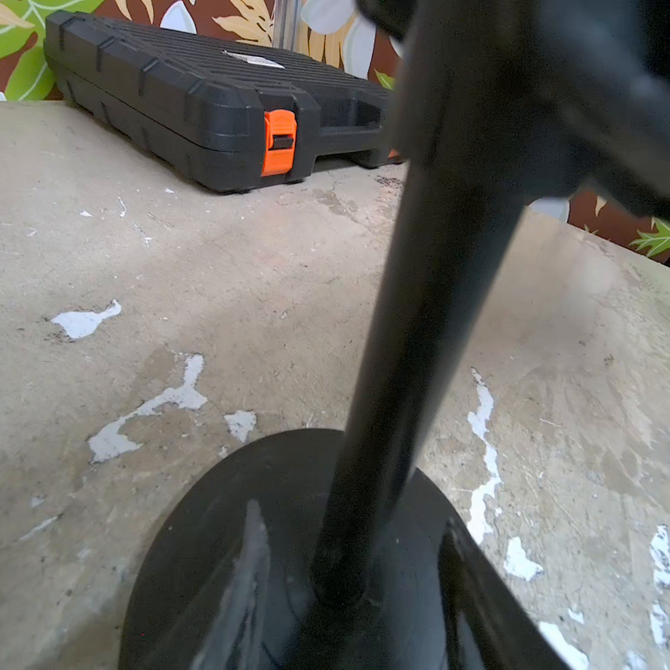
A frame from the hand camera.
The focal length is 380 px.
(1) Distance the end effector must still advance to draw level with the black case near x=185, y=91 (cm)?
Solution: About 27.2 cm.
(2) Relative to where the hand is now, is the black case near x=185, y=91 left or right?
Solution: Left.
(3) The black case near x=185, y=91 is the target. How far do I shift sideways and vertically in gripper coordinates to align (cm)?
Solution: 13.3 cm to the left, then 11.0 cm up.
